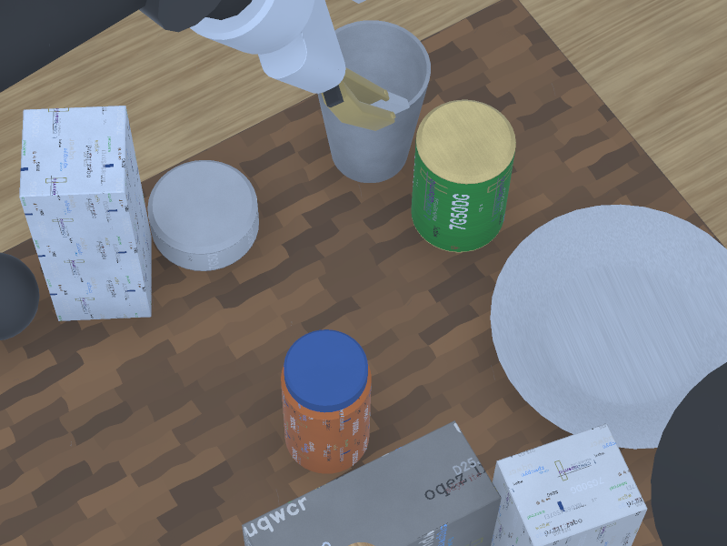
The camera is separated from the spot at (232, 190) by 1.32 metres.
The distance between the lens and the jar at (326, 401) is 1.14 metres.
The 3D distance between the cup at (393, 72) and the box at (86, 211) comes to 0.30 metres.
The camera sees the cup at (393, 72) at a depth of 1.34 metres.
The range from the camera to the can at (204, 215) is 1.31 metres.
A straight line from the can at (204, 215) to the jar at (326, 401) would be 0.24 metres long.
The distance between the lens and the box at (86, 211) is 1.17 metres.
